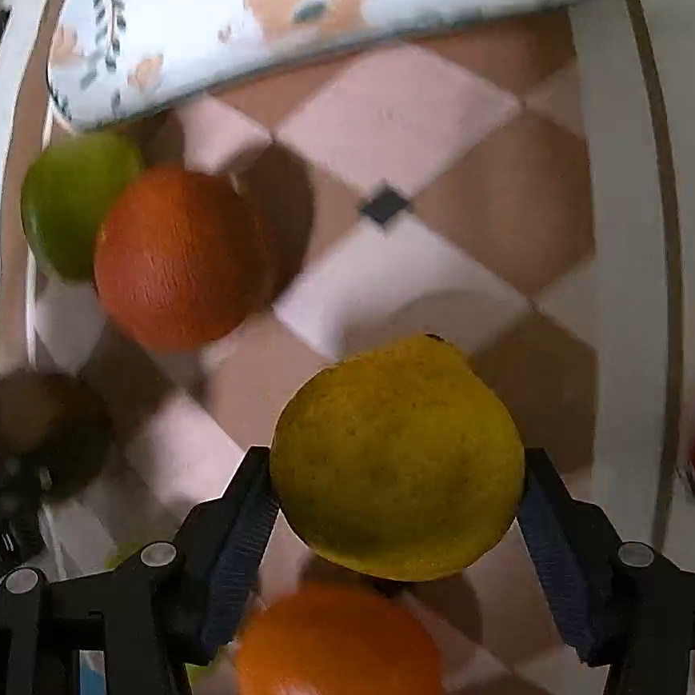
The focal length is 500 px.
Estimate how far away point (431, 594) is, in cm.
14.1
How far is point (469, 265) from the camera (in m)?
0.136
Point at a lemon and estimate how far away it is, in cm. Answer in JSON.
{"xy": [396, 457], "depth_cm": 8.4}
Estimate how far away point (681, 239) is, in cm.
11.6
